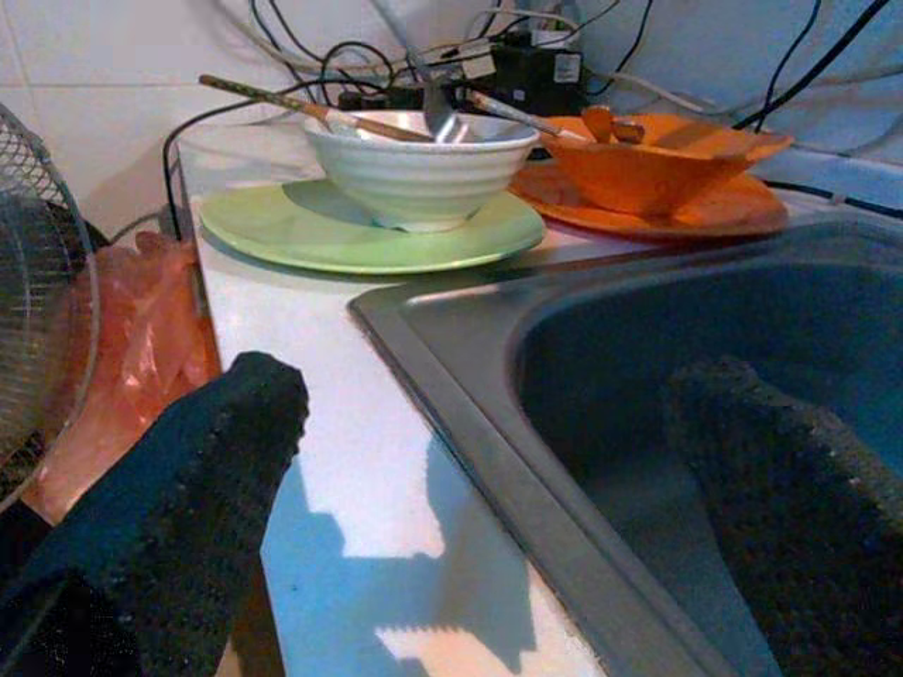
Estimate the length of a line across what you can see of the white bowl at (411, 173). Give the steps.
Real span ~ 12.0 cm
Opposite edges: (329, 176), (515, 171)
Span in pixels = sqrt((515 - 329)**2 + (176 - 171)**2) = 186 px
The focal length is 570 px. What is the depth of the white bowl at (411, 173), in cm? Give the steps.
Depth = focal length * real span / span in pixels = 570 * 12.0 / 186 = 36.8 cm
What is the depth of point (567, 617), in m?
0.146
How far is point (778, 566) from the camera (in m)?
0.074
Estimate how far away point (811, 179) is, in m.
0.525
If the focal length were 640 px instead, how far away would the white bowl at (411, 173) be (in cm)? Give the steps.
Depth = focal length * real span / span in pixels = 640 * 12.0 / 186 = 41.3 cm
